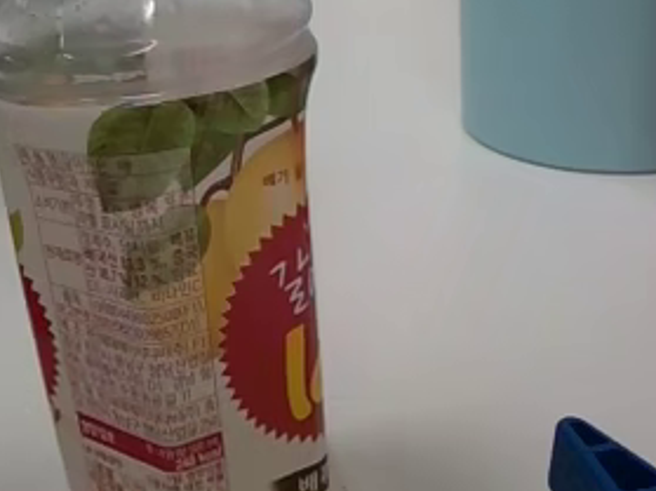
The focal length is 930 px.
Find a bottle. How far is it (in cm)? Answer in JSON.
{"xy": [144, 76], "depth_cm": 15.5}
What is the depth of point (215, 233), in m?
0.171
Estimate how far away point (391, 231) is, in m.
0.403
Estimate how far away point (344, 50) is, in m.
0.668
